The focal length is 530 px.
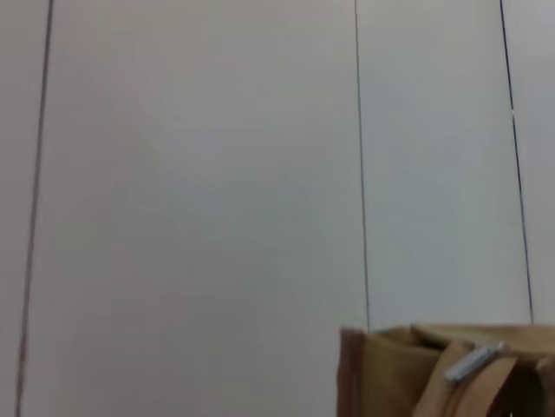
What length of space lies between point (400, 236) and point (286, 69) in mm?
288

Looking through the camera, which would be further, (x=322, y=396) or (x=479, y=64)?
(x=479, y=64)

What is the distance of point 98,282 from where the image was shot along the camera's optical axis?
19.57 inches

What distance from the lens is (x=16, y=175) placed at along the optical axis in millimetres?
470

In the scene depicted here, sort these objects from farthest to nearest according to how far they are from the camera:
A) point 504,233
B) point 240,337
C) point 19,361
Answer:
point 504,233 > point 240,337 > point 19,361

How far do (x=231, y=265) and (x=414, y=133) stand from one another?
0.396 metres

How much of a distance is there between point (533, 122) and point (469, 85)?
0.555 feet

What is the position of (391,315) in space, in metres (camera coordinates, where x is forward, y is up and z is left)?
(0.726, -0.144, -0.164)

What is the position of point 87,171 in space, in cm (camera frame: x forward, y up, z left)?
(49.9, 3.7, 17.3)

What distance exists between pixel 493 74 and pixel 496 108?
0.224 feet

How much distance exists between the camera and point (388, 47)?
79.8cm

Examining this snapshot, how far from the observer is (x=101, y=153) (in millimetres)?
507

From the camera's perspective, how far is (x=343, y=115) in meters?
0.711

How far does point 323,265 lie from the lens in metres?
0.661

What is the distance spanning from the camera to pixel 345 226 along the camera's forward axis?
68.8cm

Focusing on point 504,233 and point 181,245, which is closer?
point 181,245

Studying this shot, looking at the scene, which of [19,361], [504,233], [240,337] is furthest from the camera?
[504,233]

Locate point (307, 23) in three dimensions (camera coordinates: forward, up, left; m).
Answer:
(0.686, 0.241, -0.046)

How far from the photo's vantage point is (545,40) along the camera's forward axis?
3.311 feet

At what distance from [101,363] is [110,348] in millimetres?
15

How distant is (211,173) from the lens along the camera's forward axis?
0.569 meters

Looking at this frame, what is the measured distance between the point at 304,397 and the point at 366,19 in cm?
52.5

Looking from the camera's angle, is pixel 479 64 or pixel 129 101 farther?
pixel 479 64
